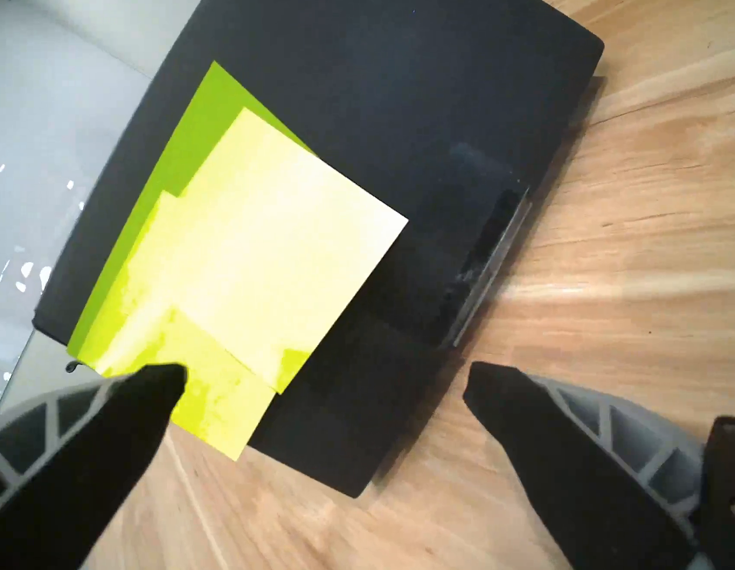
Along the camera's viewing axis, the sticky notes at [244, 263] is 15.2 centimeters out.
The z-distance from the camera to pixel [620, 427] is 7.9 centimeters.
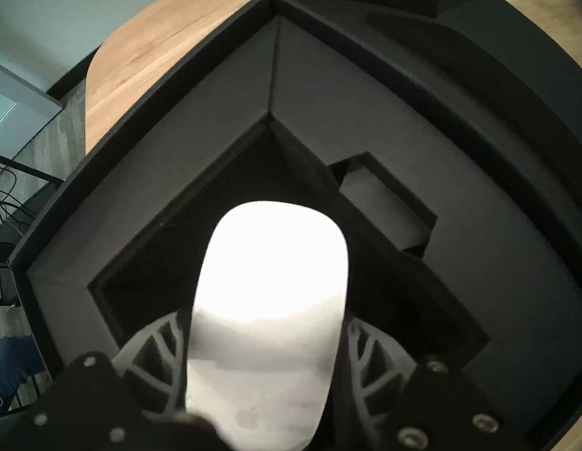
Along the camera's viewing axis, the box at [489, 239] is 9.2 centimeters out.
The z-distance from the camera to the white mouse at [269, 297] is 10.2 centimeters.
